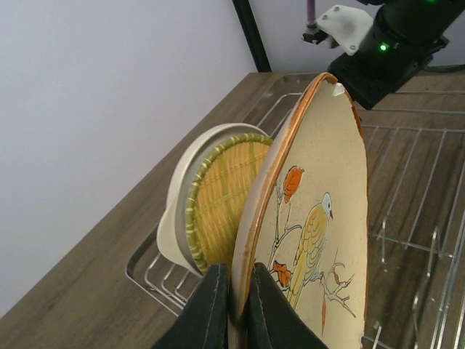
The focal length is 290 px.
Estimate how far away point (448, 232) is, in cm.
32.1
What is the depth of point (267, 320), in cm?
5.8
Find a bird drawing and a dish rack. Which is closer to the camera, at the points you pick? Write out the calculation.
Bird drawing: pixel (307, 261), depth ≈ 15.0 cm
Dish rack: pixel (414, 131), depth ≈ 44.3 cm
Compare the depths: 15.0 < 44.3
Answer: bird drawing
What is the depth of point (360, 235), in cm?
21.5
